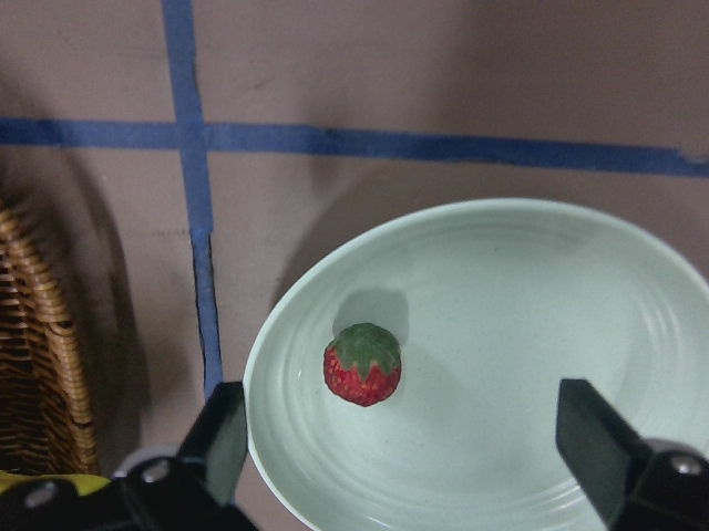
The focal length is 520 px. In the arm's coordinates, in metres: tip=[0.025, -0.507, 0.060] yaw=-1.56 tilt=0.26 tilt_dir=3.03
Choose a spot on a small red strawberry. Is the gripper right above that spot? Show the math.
Small red strawberry: pixel (362, 358)
Where the gripper would land: (398, 303)
Offset right in the picture ≈ -0.014 m
Offset up in the picture ≈ -0.011 m
Picture right, in the arm's axes = (cos(yaw), sin(yaw)) = (cos(-1.56), sin(-1.56)) = (0.011, -1.000)
Picture up, in the arm's axes = (-sin(yaw), cos(yaw)) = (1.000, 0.011)
Move = offset right × picture right + offset up × picture up = -0.014 × (0.011, -1.000) + (-0.011) × (1.000, 0.011) = (-0.011, 0.014) m
New position = tip + move = (0.025, -0.507) + (-0.011, 0.014) = (0.014, -0.493) m
Distance to move = √((-0.011)² + 0.014²) = 0.018 m
Lined up (within 0.02 m)? 0.018 < 0.02, so yes
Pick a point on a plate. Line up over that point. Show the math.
Plate: pixel (505, 298)
Where the gripper would land: (398, 303)
Offset right in the picture ≈ 0.041 m
Offset up in the picture ≈ 0.002 m
Picture right, in the arm's axes = (cos(yaw), sin(yaw)) = (cos(-1.56), sin(-1.56)) = (0.011, -1.000)
Picture up, in the arm's axes = (-sin(yaw), cos(yaw)) = (1.000, 0.011)
Move = offset right × picture right + offset up × picture up = 0.041 × (0.011, -1.000) + 0.002 × (1.000, 0.011) = (0.002, -0.041) m
New position = tip + move = (0.025, -0.507) + (0.002, -0.041) = (0.027, -0.548) m
Distance to move = √(0.002² + (-0.041)²) = 0.041 m
Lined up before the move (within 0.02 m)? 0.041 ≥ 0.02, so no
